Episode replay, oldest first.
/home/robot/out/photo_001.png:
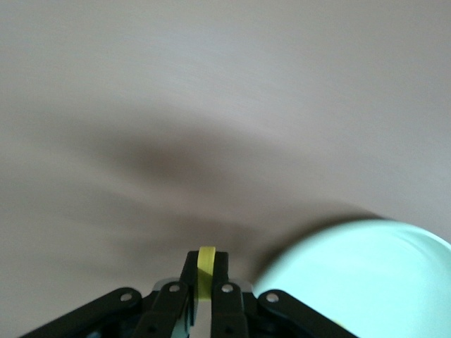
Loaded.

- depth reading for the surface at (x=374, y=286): 9 inches
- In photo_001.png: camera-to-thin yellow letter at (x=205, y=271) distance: 5 inches
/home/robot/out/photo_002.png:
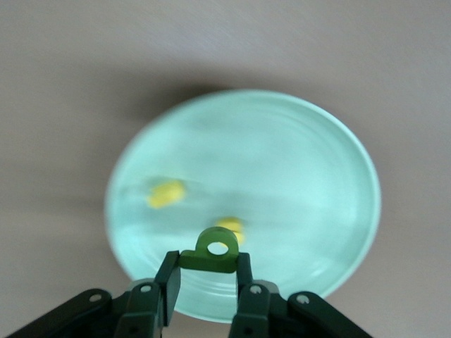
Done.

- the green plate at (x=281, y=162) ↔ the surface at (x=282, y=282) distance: 5 inches
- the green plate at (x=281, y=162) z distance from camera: 8 inches
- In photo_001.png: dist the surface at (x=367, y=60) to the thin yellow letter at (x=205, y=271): 7 inches
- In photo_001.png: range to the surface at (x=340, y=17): 7 inches
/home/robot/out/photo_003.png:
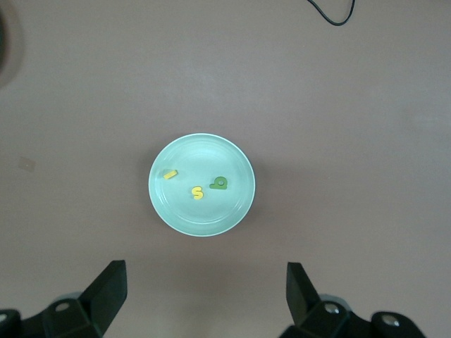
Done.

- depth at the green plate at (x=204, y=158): 21 inches
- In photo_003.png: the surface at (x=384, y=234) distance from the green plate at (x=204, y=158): 16 inches
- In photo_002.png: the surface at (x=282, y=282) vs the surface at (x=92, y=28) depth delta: 3 inches
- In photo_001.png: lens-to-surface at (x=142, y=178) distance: 8 inches
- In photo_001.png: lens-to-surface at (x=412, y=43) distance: 8 inches
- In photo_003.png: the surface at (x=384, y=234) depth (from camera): 22 inches
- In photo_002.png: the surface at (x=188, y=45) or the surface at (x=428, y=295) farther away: The surface at (x=428, y=295)
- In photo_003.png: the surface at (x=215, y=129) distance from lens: 20 inches
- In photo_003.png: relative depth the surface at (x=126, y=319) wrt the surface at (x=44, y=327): 19 inches
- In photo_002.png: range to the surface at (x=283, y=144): 8 inches
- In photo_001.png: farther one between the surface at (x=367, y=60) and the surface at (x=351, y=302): The surface at (x=351, y=302)
